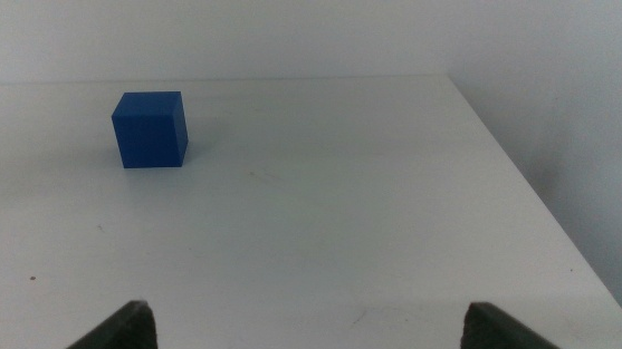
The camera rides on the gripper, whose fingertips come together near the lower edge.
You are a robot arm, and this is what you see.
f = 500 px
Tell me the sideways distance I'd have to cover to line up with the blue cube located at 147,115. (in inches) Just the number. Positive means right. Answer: -4.8
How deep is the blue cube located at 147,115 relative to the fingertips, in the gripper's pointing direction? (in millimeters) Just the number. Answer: 323
